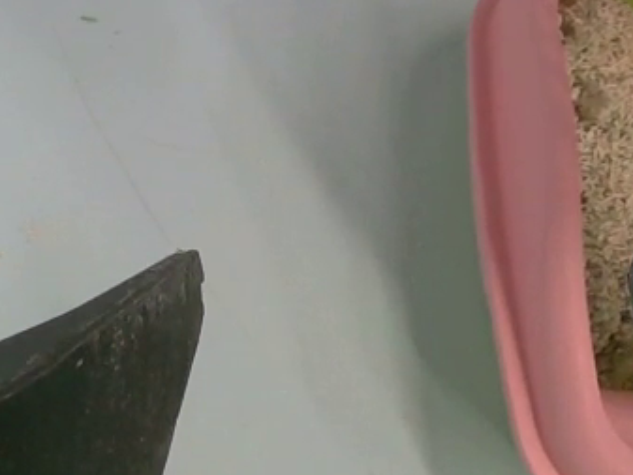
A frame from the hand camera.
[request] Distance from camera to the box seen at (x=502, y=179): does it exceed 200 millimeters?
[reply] Yep
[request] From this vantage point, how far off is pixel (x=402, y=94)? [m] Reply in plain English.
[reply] Pixel (x=402, y=94) is at a depth of 0.519 meters.
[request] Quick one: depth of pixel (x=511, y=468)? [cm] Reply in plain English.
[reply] The distance between the lens and pixel (x=511, y=468) is 43.2 centimeters.
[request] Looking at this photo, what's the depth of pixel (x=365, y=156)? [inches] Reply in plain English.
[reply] The distance from the camera to pixel (x=365, y=156) is 19.7 inches.
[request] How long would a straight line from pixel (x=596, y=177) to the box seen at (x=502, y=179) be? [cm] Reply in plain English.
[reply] A string stretched from pixel (x=596, y=177) to the box seen at (x=502, y=179) would measure 9.6 centimeters.
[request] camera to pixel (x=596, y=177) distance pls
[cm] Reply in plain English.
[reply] The depth of pixel (x=596, y=177) is 45.6 centimeters.
